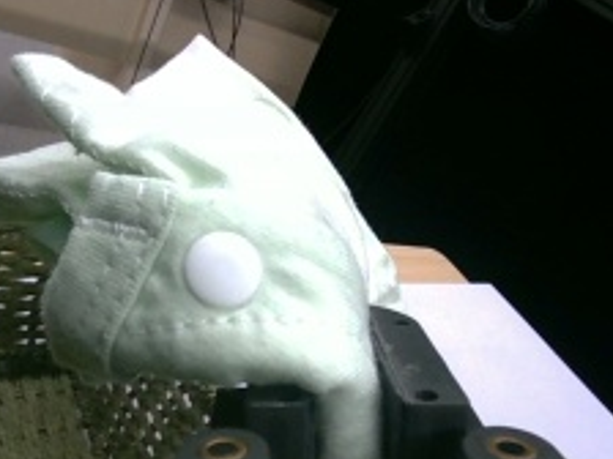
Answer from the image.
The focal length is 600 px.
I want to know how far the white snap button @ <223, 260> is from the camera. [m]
approximately 0.082m

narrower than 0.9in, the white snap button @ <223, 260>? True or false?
true

